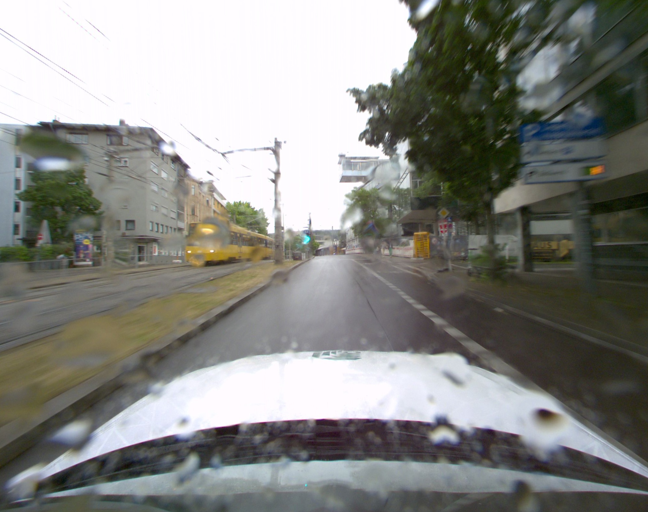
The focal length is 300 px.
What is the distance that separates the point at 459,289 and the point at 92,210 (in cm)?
3948

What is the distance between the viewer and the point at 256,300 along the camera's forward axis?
8.19 metres

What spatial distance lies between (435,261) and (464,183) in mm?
11077

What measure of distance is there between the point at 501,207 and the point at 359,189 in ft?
112

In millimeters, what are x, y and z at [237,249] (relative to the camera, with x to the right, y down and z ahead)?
(-8060, -671, 27960)

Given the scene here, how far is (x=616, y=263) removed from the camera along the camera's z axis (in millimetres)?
11630

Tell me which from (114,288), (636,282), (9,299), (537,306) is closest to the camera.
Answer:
(537,306)

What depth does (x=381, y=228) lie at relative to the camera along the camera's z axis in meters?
48.7

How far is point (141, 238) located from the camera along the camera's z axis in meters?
38.1

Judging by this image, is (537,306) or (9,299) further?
(9,299)

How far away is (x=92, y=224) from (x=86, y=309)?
33310 mm

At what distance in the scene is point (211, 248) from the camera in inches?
910

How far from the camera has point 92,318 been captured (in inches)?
227

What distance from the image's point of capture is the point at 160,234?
43017 millimetres

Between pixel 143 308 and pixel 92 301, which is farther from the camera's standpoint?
pixel 92 301

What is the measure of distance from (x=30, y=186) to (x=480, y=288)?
49264mm

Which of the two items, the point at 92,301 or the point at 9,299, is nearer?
the point at 92,301

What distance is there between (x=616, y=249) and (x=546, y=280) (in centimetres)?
469

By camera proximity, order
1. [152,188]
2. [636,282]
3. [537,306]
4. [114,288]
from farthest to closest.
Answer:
1. [152,188]
2. [114,288]
3. [636,282]
4. [537,306]

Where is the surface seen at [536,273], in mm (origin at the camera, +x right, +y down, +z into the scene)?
(8927, 710, 12190)

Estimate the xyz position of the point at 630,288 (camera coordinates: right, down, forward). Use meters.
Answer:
(7.93, 0.81, 7.47)

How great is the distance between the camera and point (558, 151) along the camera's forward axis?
6698 mm

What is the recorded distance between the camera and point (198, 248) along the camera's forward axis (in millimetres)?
23013
